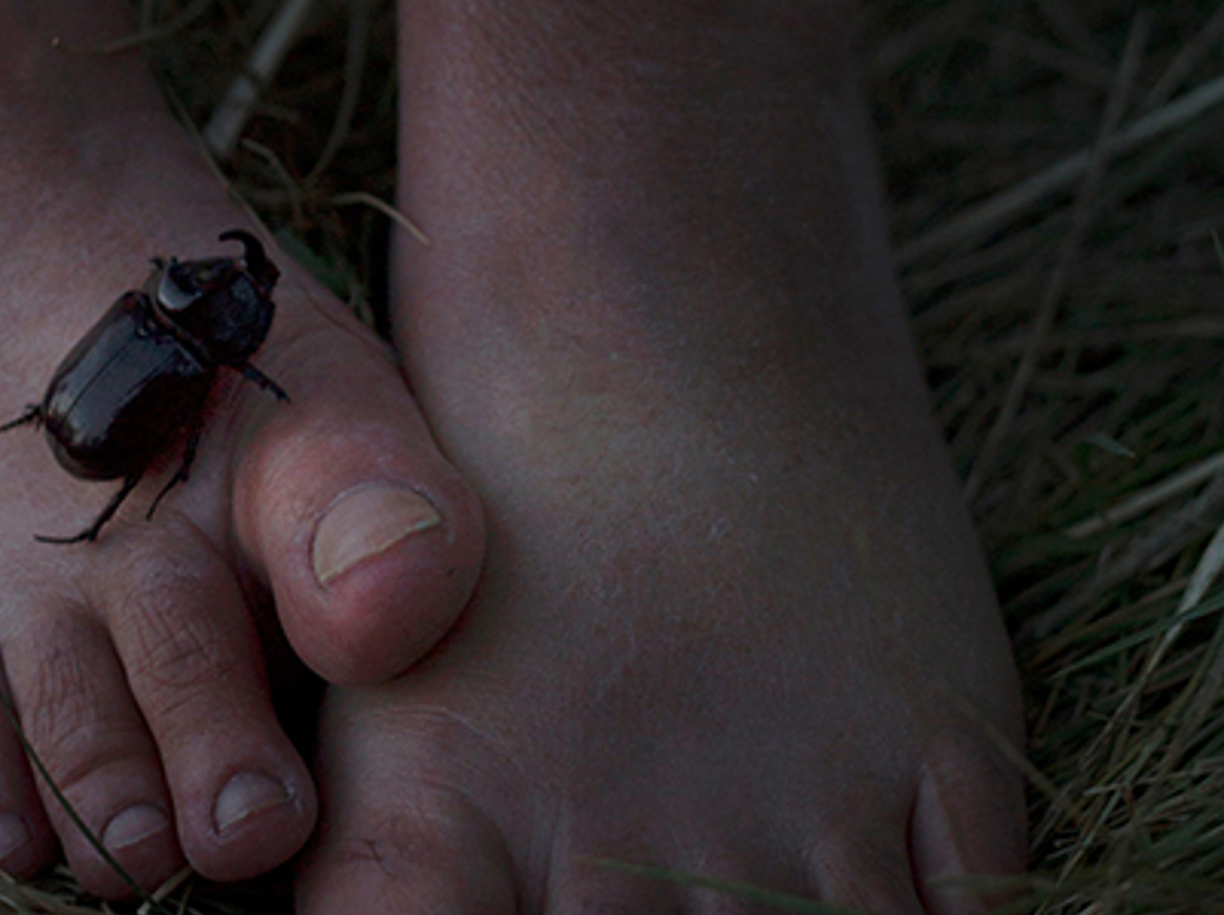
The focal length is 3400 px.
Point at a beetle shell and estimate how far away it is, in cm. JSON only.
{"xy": [123, 391], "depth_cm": 46.9}
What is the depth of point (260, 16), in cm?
57.2
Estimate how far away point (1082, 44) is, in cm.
58.8
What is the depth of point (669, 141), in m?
0.496
